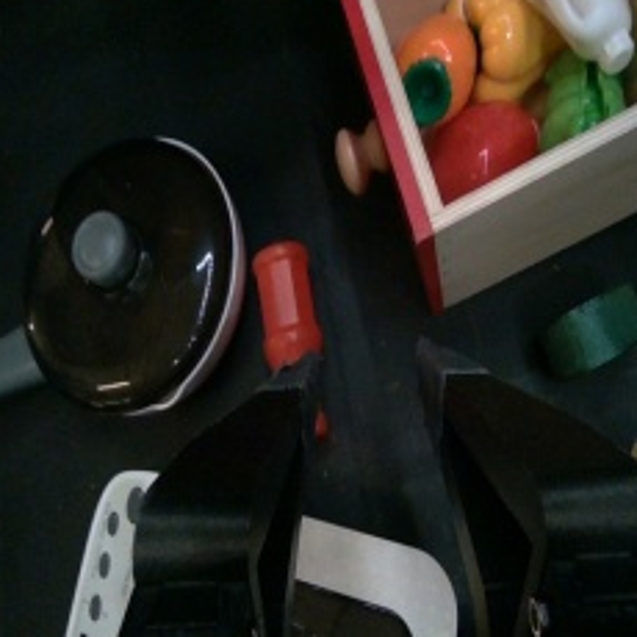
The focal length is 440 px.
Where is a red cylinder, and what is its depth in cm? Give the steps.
Location: (281, 270)
Opposite edges: (261, 309), (310, 300)
Size in the image = sqrt((310 - 261)^2 + (309 - 300)^2) = 50 px
Real size: about 2.5 cm
Distance = focal length * real size / size in the image = 440 * 2.5 / 50 = 22.0 cm
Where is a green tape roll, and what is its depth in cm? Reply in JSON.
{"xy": [602, 328], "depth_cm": 18.6}
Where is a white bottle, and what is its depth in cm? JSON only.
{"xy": [588, 4], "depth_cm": 18.3}
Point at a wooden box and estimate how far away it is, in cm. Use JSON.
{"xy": [624, 164], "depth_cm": 16.6}
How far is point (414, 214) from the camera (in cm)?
15.4
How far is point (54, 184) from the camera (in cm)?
30.0
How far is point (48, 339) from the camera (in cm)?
21.6
